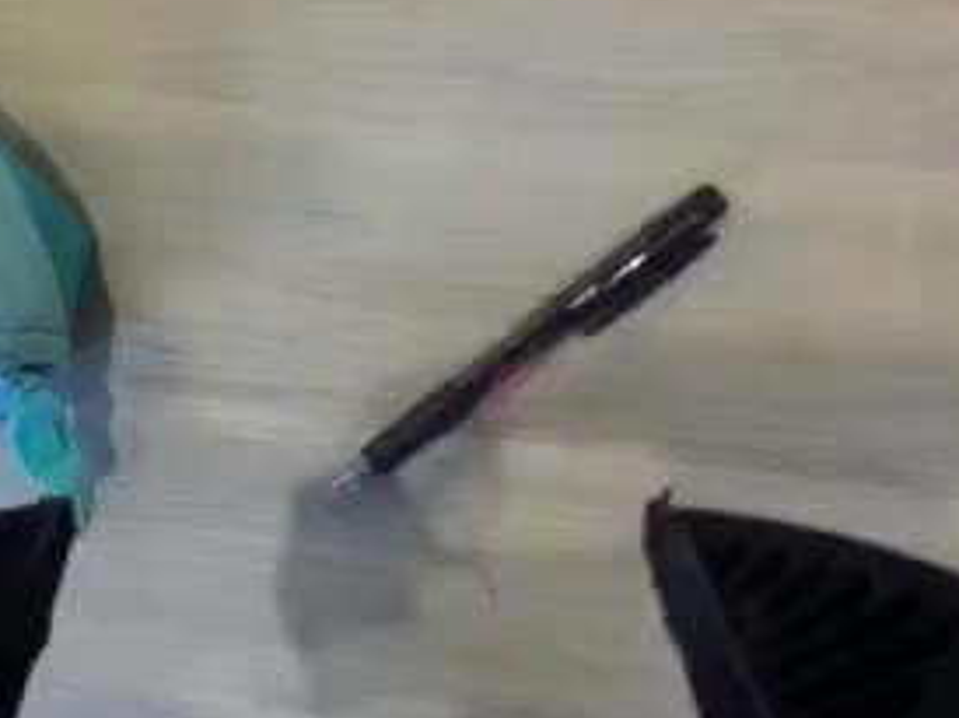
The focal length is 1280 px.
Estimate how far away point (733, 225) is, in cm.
37.3
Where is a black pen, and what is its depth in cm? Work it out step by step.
Pixel: (677, 236)
Opposite edges: (352, 489), (722, 201)
Span in pixels = √((722 − 352)² + (489 − 201)²) = 469 px
Actual span ≈ 13.6 cm
Depth = focal length × actual span ÷ span in pixels = 1280 × 13.6 ÷ 469 = 37.1 cm
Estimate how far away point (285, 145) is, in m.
0.391
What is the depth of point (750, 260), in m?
0.372
